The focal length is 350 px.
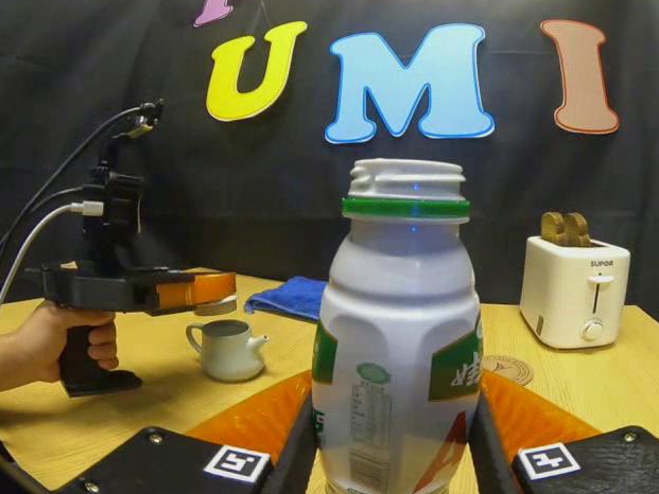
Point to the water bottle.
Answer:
[398,343]

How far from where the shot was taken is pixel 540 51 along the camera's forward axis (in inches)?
18.97

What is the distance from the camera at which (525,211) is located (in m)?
0.564

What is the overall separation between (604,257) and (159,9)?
1.679 meters

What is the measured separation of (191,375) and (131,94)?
1128mm

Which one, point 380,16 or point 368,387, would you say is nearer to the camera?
point 368,387

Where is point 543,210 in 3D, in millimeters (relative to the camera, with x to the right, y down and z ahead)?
(408, -76, 551)

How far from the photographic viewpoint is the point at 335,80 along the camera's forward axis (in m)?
0.661

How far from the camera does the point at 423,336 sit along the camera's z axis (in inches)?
3.23

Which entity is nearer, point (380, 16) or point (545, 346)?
point (545, 346)

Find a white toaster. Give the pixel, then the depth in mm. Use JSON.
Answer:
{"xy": [575, 292], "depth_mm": 356}

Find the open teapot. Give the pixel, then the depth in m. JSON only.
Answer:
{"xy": [226, 349], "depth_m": 0.357}

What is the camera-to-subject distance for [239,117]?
78.3 cm

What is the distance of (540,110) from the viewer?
511 mm

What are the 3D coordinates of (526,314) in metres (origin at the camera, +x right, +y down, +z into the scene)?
(0.324, 0.136, 0.487)

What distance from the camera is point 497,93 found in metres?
0.535

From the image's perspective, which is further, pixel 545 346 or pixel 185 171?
pixel 185 171

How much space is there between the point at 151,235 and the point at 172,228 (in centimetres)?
9.9

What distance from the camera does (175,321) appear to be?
0.555 metres

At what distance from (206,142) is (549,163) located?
0.836m
